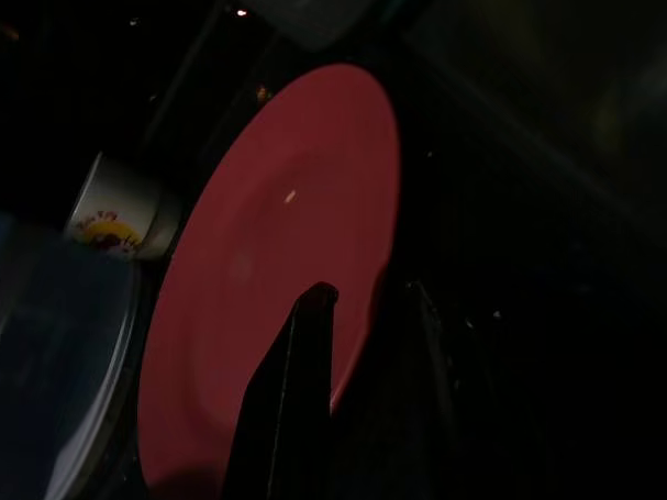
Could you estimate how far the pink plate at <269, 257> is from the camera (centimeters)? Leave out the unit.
22.8
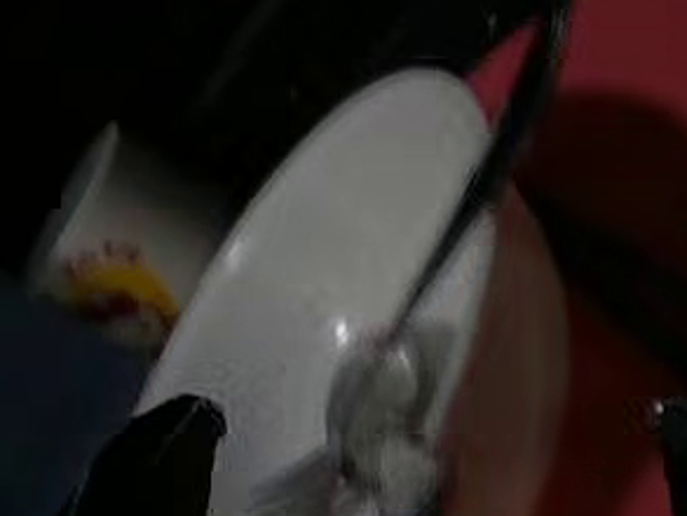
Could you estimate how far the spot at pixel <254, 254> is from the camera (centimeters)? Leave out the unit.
27.5
